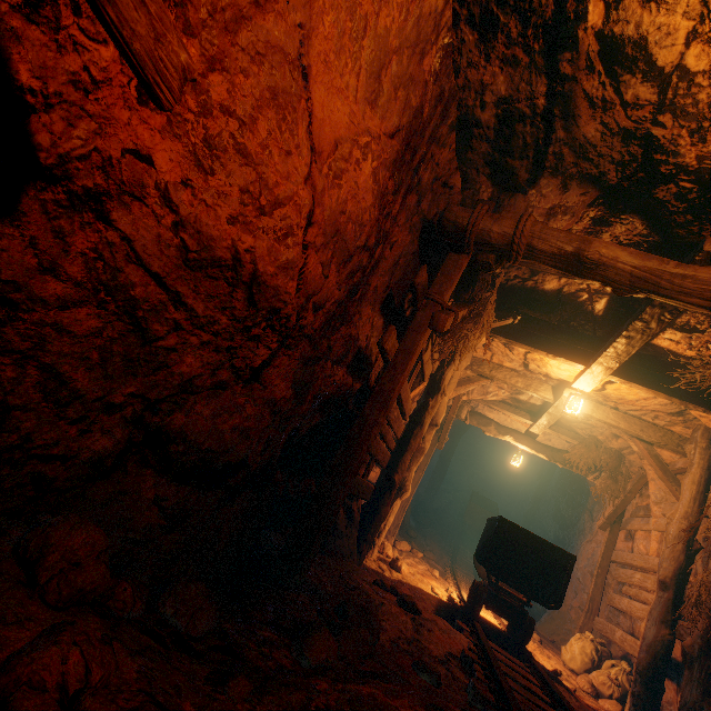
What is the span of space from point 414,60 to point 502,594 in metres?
6.31

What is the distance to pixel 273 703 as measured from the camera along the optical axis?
61.6 inches

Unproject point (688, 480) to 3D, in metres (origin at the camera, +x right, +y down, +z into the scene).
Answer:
(5.30, 1.99, 5.66)

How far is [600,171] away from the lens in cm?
332

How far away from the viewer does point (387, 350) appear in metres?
3.39

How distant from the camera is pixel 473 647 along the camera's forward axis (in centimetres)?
370

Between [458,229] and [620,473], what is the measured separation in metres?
7.08

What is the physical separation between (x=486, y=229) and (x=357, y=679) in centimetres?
373

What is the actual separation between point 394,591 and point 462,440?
54.2ft

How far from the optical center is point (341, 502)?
3260 mm

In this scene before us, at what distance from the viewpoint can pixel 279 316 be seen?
2340mm

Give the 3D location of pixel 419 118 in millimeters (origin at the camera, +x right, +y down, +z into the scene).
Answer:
(564, -2095, 3141)

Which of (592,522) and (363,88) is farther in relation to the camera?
(592,522)

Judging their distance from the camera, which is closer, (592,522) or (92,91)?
(92,91)

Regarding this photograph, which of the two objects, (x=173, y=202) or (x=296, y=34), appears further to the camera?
(x=296, y=34)

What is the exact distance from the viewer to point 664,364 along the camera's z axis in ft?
16.0

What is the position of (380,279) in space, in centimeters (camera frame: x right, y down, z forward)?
(26, -80, 373)

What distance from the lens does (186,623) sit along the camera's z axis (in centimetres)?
178

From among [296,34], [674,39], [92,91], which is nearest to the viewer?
[92,91]

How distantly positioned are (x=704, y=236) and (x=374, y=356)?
327cm

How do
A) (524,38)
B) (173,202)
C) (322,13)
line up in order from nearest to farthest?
(173,202) → (322,13) → (524,38)

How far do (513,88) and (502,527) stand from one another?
527 cm

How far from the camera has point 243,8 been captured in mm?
1509
